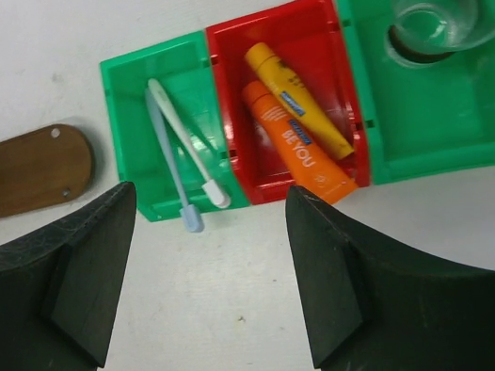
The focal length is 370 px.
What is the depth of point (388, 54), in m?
0.36
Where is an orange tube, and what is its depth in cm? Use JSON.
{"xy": [289, 141], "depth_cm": 35.4}
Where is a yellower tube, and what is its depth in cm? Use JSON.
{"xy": [298, 99], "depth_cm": 36.9}
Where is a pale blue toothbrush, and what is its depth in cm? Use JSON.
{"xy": [164, 146], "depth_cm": 41.5}
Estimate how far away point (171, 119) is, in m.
0.42
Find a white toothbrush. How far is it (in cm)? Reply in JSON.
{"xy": [185, 141], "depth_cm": 40.3}
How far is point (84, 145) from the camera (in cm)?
45.5
